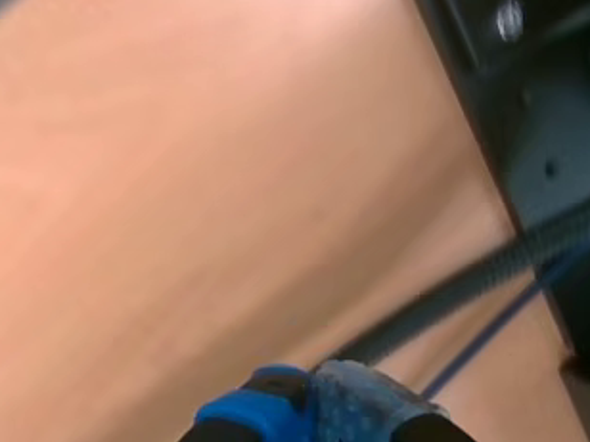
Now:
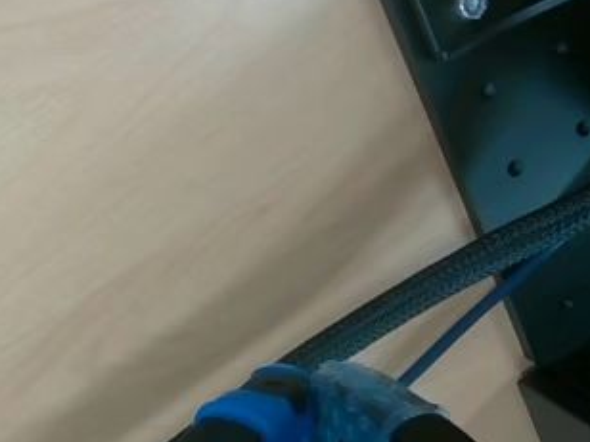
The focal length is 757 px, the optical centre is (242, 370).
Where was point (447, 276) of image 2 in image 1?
[491, 269]
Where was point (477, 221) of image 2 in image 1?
[517, 218]
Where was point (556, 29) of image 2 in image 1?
[587, 40]
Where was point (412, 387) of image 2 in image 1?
[459, 375]
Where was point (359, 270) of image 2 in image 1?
[408, 267]
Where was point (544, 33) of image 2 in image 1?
[576, 44]
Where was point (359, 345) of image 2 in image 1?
[411, 334]
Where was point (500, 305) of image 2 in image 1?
[541, 297]
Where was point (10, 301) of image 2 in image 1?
[93, 301]
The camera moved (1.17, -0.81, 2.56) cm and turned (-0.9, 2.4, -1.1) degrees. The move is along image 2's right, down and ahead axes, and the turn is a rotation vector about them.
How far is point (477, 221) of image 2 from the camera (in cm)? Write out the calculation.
In image 1: (517, 218)
Lens distortion: small
Without the rotation = (517, 218) rotated by (0.9, -2.4, 1.1) degrees = (485, 213)
Parallax in x = 485 − 477 = 8 px, too small to triangulate
Depth by eye ≈ 28.1 cm
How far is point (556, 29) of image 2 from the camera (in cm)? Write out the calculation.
In image 1: (587, 40)
Lens distortion: small
Without the rotation = (587, 40) rotated by (0.9, -2.4, 1.1) degrees = (558, 38)
Parallax in y = 38 − 29 = 9 px, too small to triangulate
Depth by eye ≈ 26.1 cm
